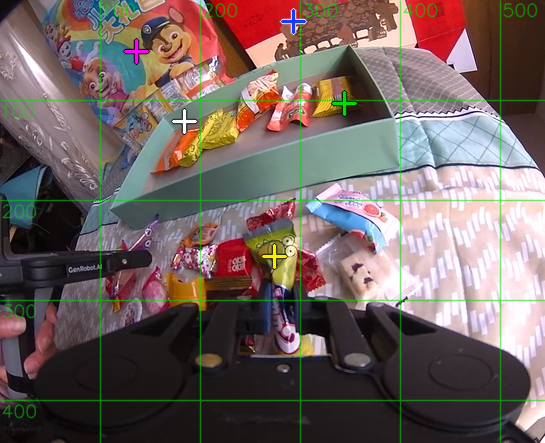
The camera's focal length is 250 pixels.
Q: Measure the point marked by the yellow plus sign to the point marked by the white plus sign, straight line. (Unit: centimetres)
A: 43.5
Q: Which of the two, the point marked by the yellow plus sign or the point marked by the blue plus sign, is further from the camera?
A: point marked by the blue plus sign
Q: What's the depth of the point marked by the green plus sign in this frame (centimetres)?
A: 29.1
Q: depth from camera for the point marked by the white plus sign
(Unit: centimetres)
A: 45.3
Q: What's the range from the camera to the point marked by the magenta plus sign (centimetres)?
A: 37.4
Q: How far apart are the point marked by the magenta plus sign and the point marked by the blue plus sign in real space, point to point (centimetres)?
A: 32.9
